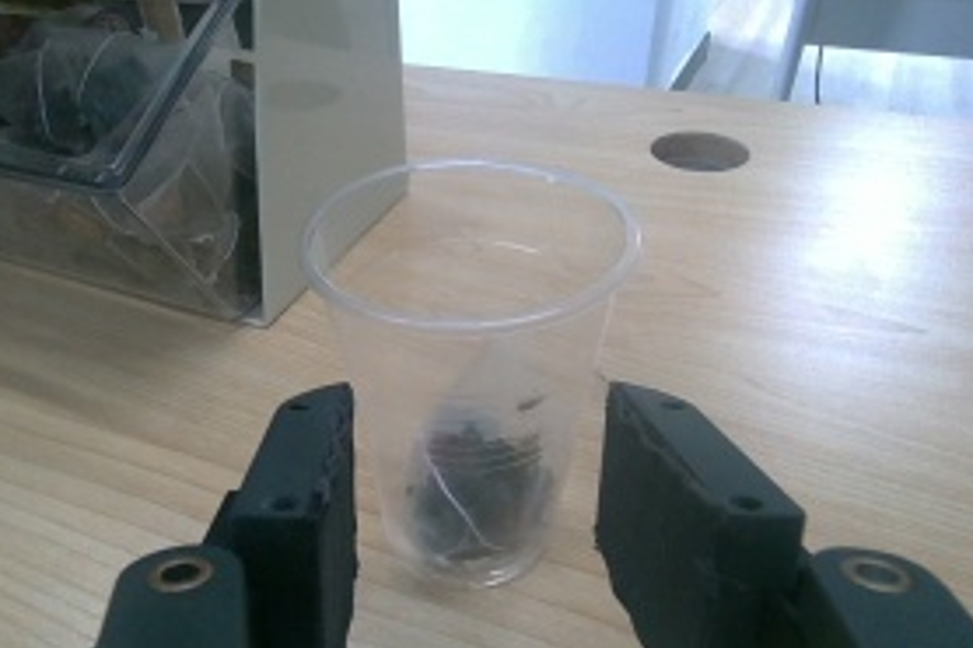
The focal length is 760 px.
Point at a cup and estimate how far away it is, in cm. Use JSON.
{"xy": [470, 253], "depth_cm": 19.4}
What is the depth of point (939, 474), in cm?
22.5
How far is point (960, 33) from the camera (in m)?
1.483
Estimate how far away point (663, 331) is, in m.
0.283
